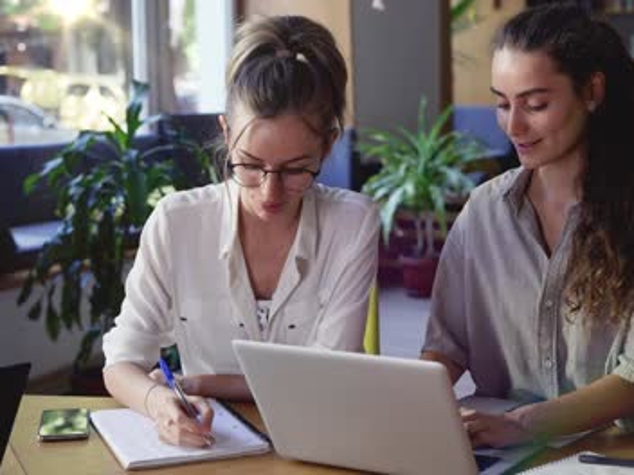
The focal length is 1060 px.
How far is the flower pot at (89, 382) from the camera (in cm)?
369.5
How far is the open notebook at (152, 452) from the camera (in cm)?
138.6
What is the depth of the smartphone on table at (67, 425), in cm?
144.5
